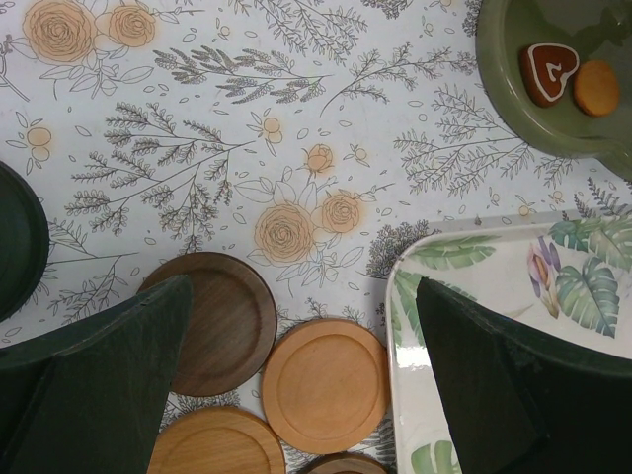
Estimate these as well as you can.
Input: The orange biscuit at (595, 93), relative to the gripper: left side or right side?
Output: The orange biscuit at (595, 93)? right.
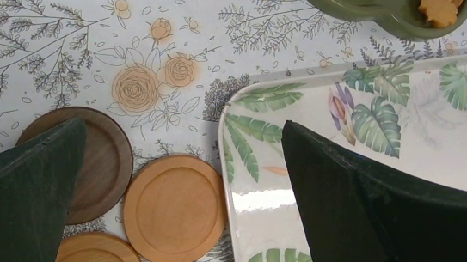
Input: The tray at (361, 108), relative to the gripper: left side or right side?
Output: The tray at (361, 108)? right.
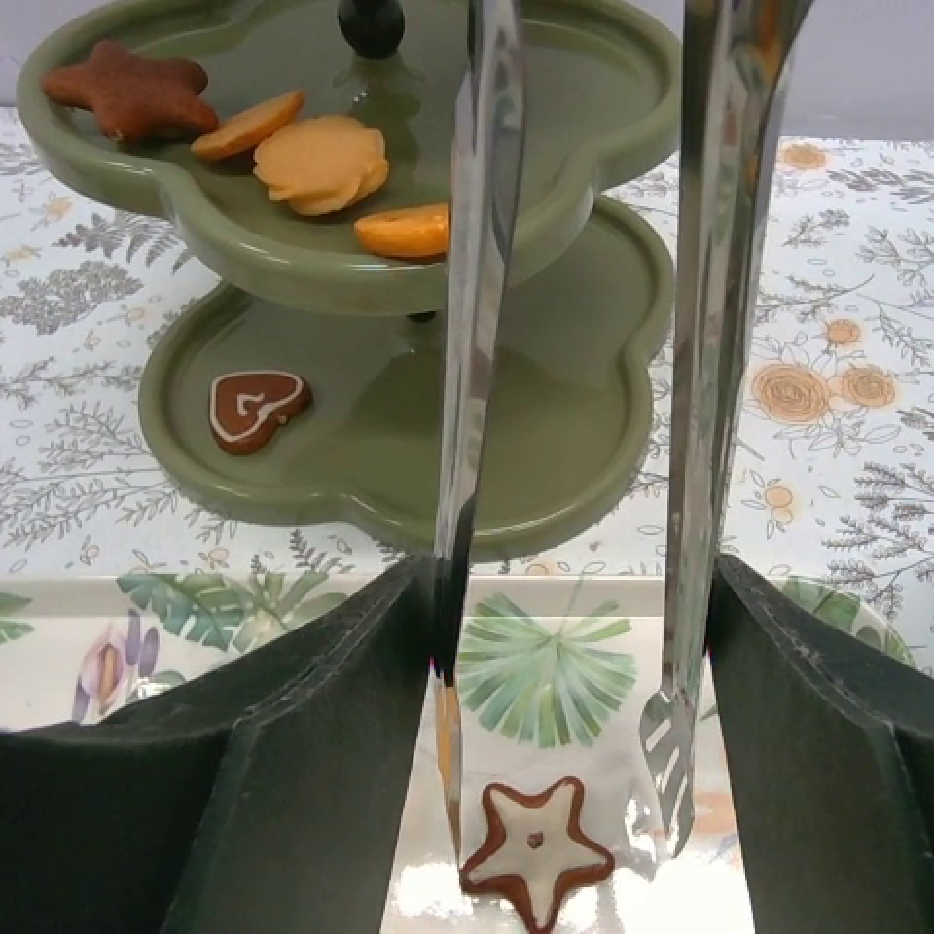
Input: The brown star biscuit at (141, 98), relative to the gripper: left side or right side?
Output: The brown star biscuit at (141, 98)? left.
